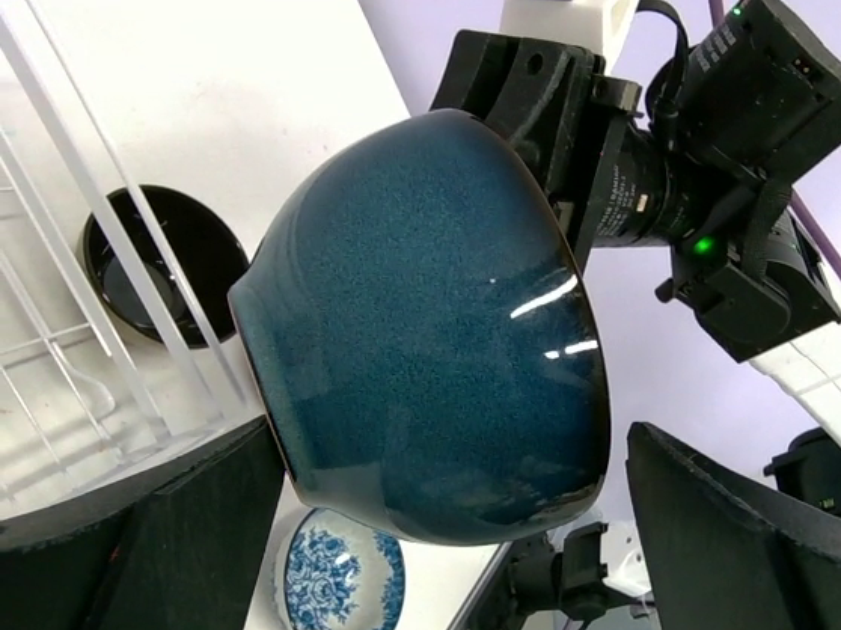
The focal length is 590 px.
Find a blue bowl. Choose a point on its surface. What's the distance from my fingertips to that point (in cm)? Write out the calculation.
Where the fingertips would meet: at (456, 431), depth ≈ 14.9 cm
Blue bowl: at (410, 305), depth ≈ 11.5 cm
Ahead = object depth - fingertip depth = 11.5 - 14.9 = -3.4 cm
Right of the fingertips ≈ -0.8 cm
Down from the fingertips ≈ -2.9 cm
Straight-line distance = √(ahead² + right² + down²) = √((-3.4)² + (-0.8)² + (-2.9)²) = 4.5 cm
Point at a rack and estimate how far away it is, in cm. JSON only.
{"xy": [98, 409], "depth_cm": 37.6}
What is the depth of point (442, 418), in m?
0.117
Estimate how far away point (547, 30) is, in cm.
22.5
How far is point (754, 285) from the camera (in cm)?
28.0
